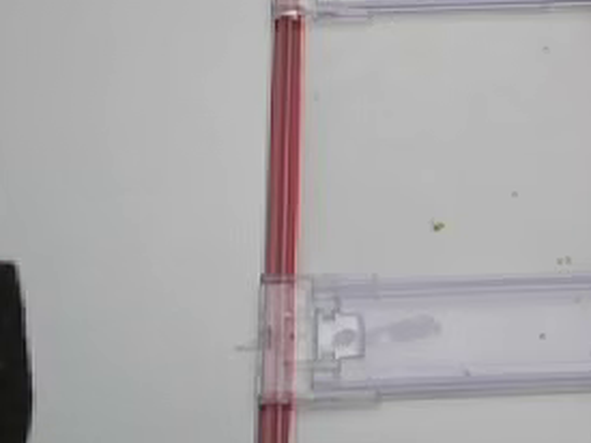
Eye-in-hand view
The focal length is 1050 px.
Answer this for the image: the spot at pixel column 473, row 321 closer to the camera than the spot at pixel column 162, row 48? yes
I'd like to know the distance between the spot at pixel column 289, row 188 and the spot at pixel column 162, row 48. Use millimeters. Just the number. 74
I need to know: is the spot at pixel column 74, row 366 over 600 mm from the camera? no
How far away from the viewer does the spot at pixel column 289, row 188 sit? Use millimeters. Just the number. 357
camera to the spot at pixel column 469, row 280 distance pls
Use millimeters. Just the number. 339
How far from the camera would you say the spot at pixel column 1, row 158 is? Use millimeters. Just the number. 372
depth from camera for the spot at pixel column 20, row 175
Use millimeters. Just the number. 369
